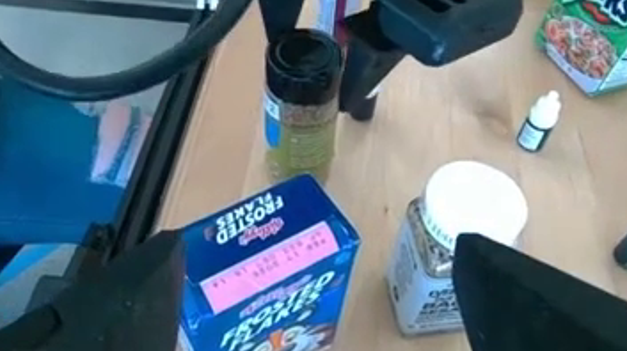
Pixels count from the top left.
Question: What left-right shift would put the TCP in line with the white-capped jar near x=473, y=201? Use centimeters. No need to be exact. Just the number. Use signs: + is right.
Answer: 8

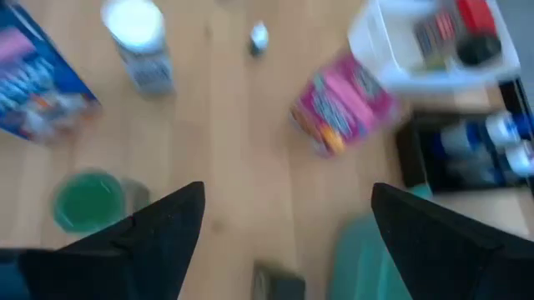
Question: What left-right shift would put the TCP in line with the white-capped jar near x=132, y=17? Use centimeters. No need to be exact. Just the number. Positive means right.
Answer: -12

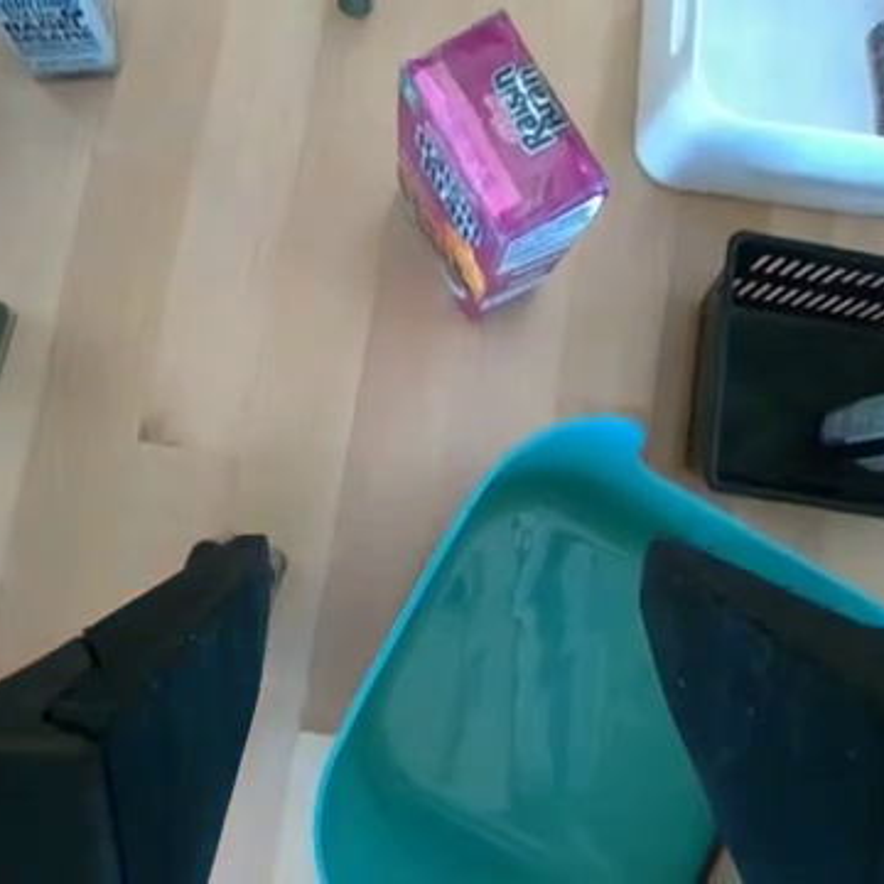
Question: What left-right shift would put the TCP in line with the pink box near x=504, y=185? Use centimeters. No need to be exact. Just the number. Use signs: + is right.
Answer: 3

